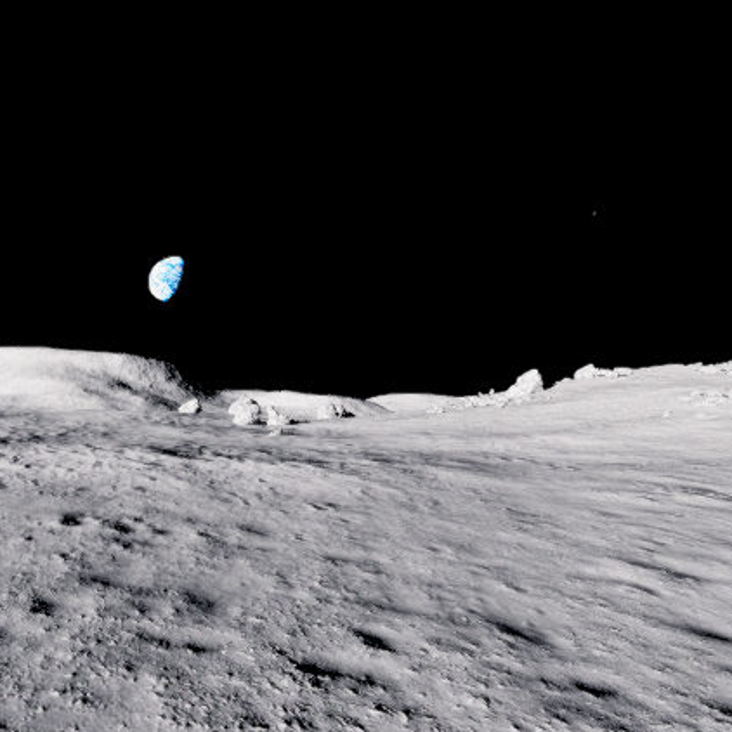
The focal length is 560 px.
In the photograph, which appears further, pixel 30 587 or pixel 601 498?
pixel 601 498

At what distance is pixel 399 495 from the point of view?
55.5 feet

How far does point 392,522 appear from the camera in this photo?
43.8 feet

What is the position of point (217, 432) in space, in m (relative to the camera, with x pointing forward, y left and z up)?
(45.89, 12.70, -5.63)

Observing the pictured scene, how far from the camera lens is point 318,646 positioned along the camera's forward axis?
258 inches

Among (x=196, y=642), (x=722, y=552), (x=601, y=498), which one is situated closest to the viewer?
(x=196, y=642)

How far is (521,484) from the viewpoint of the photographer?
66.1 ft

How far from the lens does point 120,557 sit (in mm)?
9084

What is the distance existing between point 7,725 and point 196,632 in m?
2.40

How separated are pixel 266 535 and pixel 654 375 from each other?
5438 centimetres

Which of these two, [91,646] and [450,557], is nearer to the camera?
[91,646]

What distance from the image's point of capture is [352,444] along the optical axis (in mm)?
36215

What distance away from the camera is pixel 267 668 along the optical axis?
5901 mm

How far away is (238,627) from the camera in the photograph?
22.5 ft

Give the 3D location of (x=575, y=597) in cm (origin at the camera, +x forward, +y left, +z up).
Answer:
(912, -306, -347)

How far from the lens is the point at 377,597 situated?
27.4ft

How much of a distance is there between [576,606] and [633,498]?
10.7 metres

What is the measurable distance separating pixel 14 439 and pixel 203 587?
83.8 feet

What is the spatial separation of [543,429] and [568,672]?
3704cm

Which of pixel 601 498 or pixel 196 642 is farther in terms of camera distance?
pixel 601 498

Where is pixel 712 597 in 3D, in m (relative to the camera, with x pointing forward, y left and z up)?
(9.65, -5.26, -3.56)

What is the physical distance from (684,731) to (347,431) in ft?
148

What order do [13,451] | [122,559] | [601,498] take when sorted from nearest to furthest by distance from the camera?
[122,559], [601,498], [13,451]
